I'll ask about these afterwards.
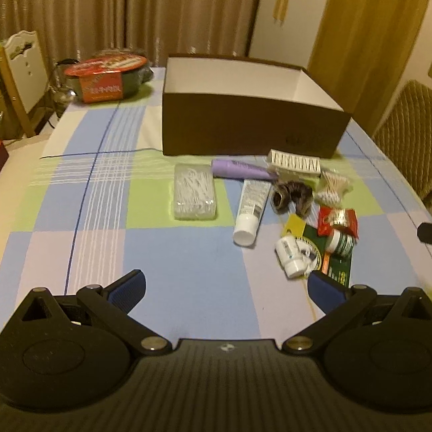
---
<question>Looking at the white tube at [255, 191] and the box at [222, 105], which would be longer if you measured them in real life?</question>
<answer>The box</answer>
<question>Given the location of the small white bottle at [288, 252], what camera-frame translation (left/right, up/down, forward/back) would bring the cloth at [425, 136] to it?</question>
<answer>Left by 71.2 cm, down by 34.6 cm, back by 42.9 cm</answer>
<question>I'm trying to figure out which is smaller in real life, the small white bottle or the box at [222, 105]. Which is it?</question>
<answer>The small white bottle</answer>
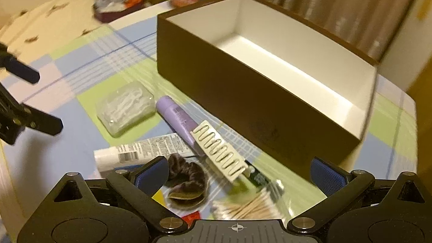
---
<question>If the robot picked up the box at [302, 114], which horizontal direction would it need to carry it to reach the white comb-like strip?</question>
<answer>Left</answer>
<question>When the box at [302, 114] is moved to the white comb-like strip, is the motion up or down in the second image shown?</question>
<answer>Down</answer>
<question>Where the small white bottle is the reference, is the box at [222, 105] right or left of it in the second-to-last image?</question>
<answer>Left</answer>
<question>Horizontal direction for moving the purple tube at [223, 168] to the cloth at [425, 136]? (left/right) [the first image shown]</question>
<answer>Right</answer>
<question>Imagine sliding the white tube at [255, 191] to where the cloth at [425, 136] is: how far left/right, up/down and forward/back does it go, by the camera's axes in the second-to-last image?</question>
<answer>Right by 74.3 cm, up by 26.6 cm, forward by 34.8 cm</answer>
